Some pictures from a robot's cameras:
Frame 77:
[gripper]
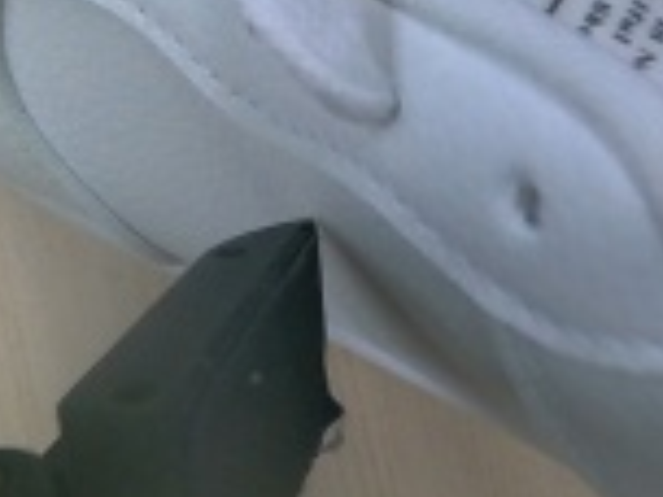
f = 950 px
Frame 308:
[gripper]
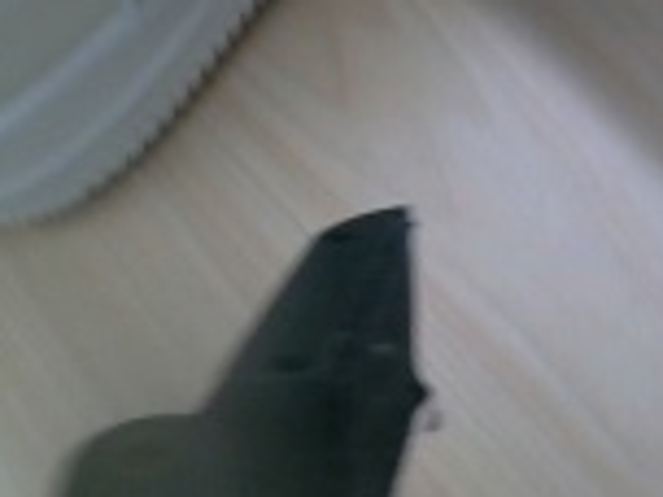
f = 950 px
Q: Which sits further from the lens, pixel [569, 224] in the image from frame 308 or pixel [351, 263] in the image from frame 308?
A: Pixel [569, 224] in the image from frame 308 is further.
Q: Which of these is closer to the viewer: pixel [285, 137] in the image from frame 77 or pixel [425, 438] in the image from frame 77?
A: Pixel [285, 137] in the image from frame 77 is nearer.
